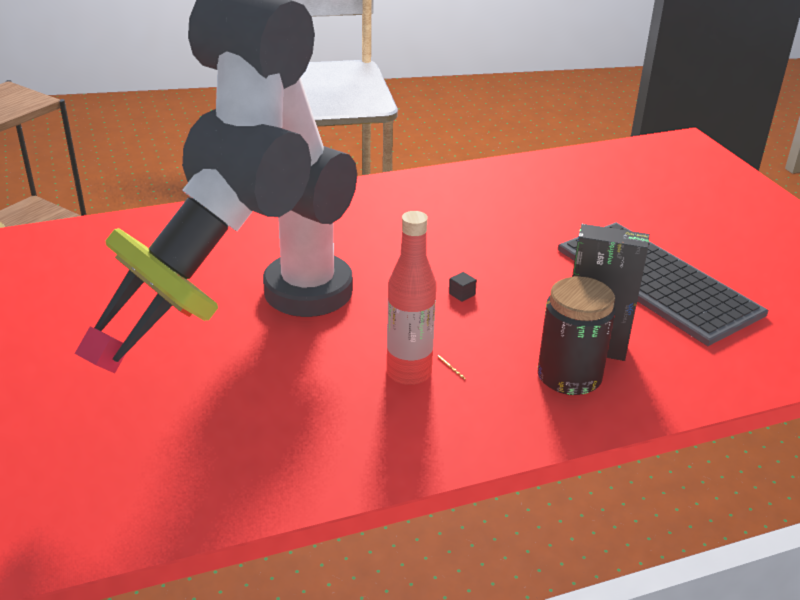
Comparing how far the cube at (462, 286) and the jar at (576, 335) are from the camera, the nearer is the jar.
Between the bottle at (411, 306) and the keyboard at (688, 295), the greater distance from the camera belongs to the keyboard.
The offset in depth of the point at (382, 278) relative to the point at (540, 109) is -2.37 metres.
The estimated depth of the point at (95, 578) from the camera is 0.95 metres.
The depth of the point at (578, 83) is 4.03 metres.
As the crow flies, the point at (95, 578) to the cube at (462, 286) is 0.64 metres.
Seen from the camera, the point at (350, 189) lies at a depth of 1.28 metres.
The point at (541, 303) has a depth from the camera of 1.37 metres.
